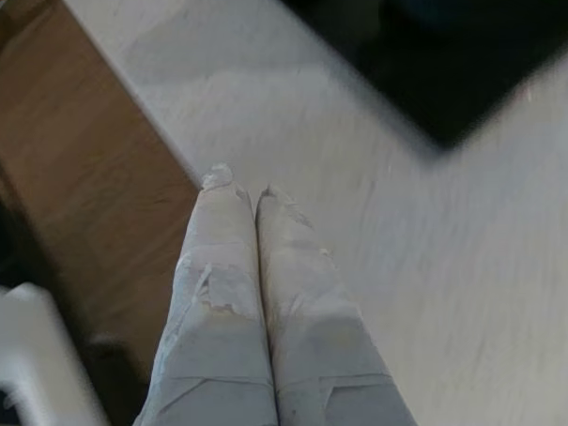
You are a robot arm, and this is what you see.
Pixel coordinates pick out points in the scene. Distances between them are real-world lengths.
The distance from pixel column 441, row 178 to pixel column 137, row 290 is 105.7 centimetres.
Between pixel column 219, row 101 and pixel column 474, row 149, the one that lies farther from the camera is pixel column 219, row 101.
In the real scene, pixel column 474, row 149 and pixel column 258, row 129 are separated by 11.9 centimetres, point to point.
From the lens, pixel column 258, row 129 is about 36.3 centimetres away.
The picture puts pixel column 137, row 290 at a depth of 128.2 centimetres.
